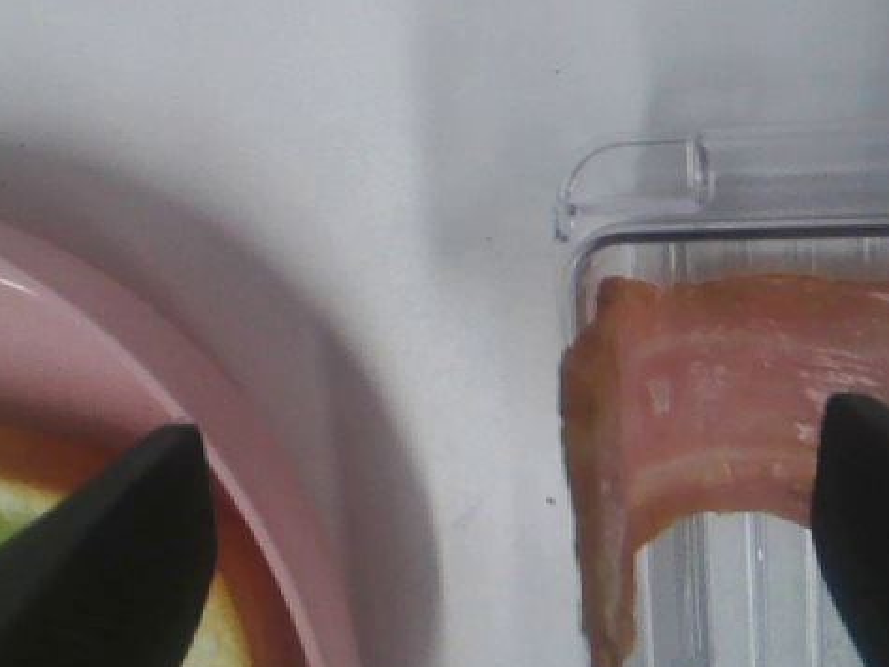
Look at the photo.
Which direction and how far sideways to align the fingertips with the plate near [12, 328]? 10.0 cm to the left.
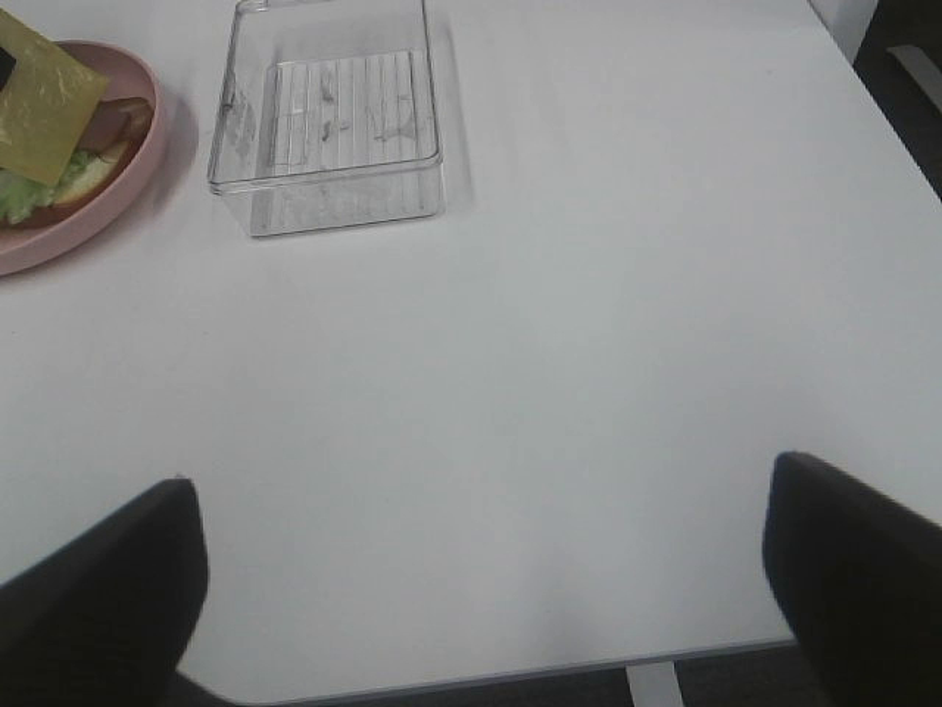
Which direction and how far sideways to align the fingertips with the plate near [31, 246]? 24.3 cm to the left.
